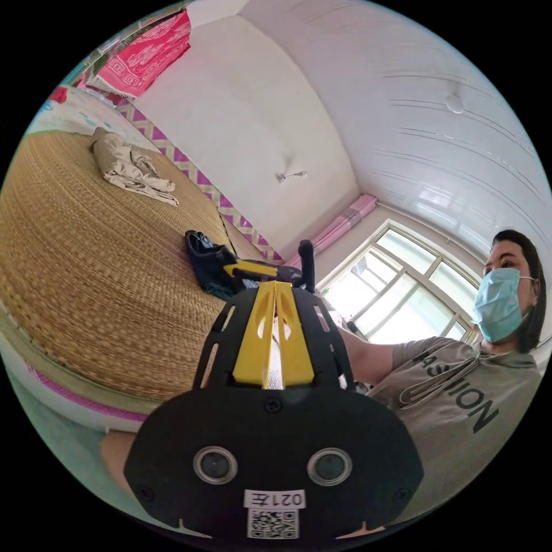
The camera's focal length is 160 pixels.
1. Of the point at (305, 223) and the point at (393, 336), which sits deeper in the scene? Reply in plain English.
Looks like the point at (305, 223).
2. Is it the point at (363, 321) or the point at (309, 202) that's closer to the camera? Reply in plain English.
The point at (363, 321) is closer to the camera.
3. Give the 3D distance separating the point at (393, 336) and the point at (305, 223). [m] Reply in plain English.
Best guess: 2.02 m.
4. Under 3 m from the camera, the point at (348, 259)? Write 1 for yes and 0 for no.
1
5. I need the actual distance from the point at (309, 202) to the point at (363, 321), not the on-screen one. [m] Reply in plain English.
I'd say 1.82 m.
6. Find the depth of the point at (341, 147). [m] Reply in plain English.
Maybe 1.77 m.
